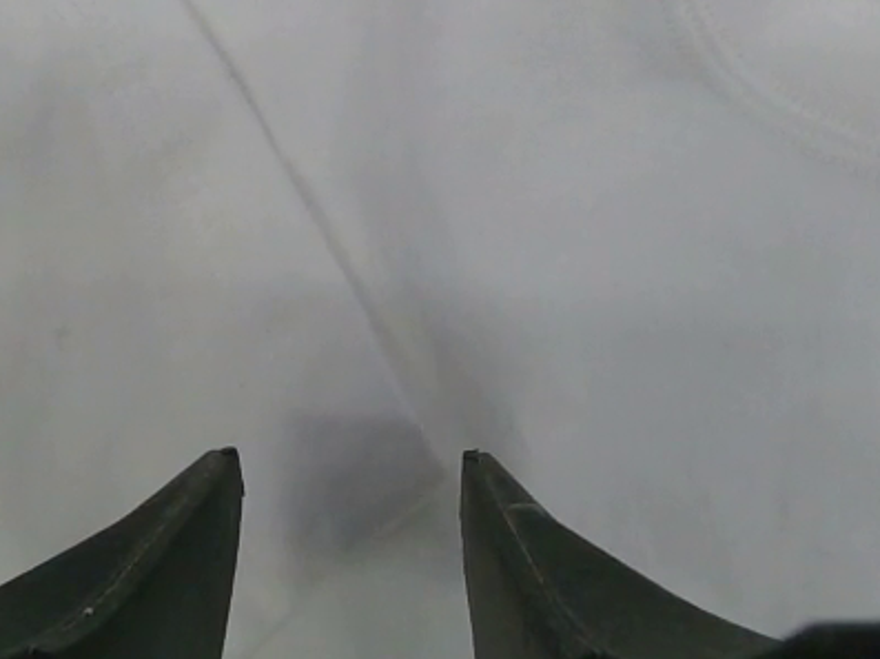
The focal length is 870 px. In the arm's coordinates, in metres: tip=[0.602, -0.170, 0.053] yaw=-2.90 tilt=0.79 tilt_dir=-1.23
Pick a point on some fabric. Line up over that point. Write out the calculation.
Fabric: pixel (632, 158)
Spot straight below the gripper: (366, 445)
Error right in the picture ≈ 0.051 m
Error up in the picture ≈ 0.055 m
Picture right, in the arm's axes = (cos(yaw), sin(yaw)) = (cos(-2.90), sin(-2.90)) = (-0.971, -0.239)
Picture up, in the arm's axes = (-sin(yaw), cos(yaw)) = (0.239, -0.971)
Move = error right × picture right + error up × picture up = 0.051 × (-0.971, -0.239) + 0.055 × (0.239, -0.971) = (-0.036, -0.066) m
New position = tip + move = (0.602, -0.170) + (-0.036, -0.066) = (0.566, -0.236) m
Length of the move = √((-0.036)² + (-0.066)²) = 0.075 m
Lined up to begin with (within 0.02 m)? 0.075 ≥ 0.02, so no
